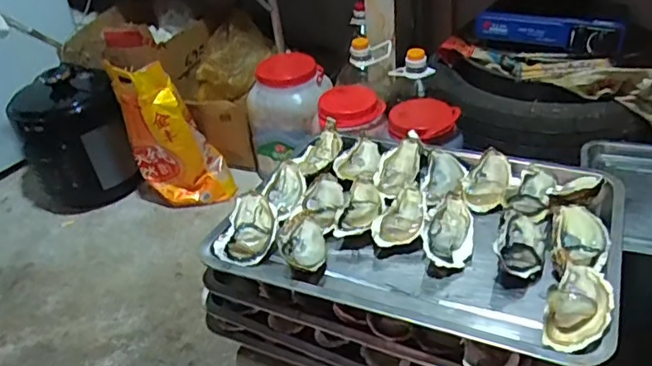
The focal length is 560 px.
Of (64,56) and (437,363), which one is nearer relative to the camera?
(437,363)

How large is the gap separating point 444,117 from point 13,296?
1.01 m

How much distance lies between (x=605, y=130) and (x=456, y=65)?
0.41 meters

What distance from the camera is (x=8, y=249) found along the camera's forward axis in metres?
1.39

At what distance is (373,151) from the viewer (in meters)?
0.72

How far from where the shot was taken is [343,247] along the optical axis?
0.59 meters

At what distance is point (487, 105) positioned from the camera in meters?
1.41

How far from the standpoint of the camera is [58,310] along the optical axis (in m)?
1.20

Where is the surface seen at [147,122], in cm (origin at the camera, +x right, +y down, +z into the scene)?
(-40.8, -13.8, 129.5)

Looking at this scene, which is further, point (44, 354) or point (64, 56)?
point (64, 56)

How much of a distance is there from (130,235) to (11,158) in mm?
503

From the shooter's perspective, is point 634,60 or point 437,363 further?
point 634,60

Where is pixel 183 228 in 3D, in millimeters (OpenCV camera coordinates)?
(-346, 112, 1378)

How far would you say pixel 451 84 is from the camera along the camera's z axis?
147.4 cm

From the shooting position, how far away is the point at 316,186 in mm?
645

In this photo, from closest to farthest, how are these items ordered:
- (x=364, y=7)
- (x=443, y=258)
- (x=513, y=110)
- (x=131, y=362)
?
(x=443, y=258)
(x=131, y=362)
(x=513, y=110)
(x=364, y=7)

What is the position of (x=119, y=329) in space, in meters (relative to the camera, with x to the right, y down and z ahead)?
(-0.410, 0.292, 1.136)

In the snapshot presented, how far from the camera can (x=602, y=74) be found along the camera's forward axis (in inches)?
47.85

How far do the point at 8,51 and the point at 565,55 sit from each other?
1.41m

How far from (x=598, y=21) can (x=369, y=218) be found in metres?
0.94

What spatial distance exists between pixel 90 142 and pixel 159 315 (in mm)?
484

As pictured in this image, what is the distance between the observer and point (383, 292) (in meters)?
0.53

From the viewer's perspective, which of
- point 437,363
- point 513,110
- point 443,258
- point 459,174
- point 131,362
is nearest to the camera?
point 437,363
